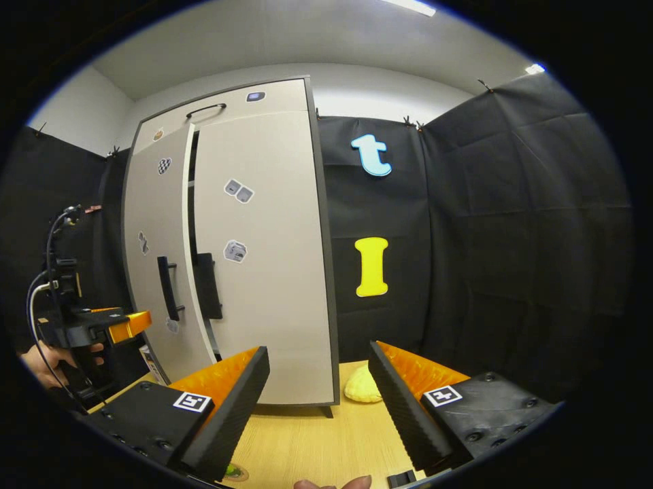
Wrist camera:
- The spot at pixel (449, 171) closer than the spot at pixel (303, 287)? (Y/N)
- N.
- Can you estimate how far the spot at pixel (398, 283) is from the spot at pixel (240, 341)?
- 88.6 cm.
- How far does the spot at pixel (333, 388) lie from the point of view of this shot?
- 42.3 cm.
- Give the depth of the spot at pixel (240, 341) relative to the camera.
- 40.7 cm.
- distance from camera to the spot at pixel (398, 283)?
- 108.9 cm.
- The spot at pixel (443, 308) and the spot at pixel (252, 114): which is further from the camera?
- The spot at pixel (443, 308).
